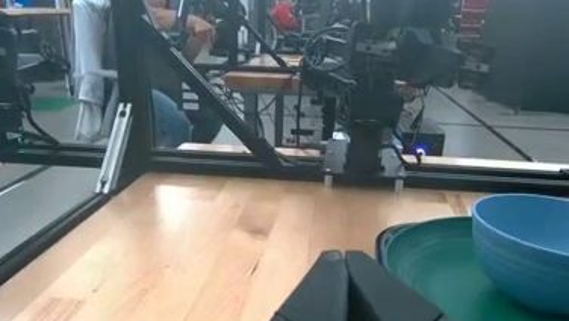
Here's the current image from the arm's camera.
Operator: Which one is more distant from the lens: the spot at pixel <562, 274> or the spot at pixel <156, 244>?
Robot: The spot at pixel <156, 244>.
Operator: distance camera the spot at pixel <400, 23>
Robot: 587 mm.
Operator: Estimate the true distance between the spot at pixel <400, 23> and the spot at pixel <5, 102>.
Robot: 580 mm.
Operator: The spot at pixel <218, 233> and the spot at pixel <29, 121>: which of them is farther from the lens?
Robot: The spot at pixel <29, 121>.
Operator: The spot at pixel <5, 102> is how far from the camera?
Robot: 744 mm.
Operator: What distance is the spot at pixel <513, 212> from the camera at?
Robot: 465 mm.
